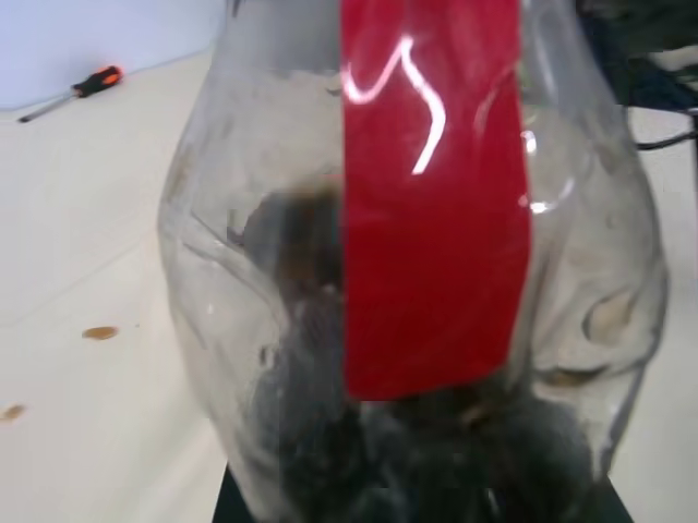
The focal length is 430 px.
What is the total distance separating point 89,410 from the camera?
9.37 inches

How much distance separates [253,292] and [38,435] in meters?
0.151

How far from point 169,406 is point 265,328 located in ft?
0.353

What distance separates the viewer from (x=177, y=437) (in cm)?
22.6

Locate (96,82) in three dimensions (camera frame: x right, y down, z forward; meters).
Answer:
(-0.407, -0.285, 0.686)

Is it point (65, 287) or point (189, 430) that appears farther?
point (65, 287)

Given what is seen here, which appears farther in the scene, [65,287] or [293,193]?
[65,287]

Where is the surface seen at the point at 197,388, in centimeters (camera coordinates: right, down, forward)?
(-8.9, 7.5, 25.0)

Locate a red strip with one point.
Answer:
[431, 197]

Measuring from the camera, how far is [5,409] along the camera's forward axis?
239 mm

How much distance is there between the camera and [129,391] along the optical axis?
24.8 cm

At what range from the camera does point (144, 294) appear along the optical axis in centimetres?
31.1

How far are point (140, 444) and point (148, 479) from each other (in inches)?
0.84

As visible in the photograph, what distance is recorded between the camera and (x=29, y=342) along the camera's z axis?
0.275 m

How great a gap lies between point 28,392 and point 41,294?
3.61 inches

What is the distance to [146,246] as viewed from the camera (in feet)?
1.166

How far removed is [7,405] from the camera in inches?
9.44
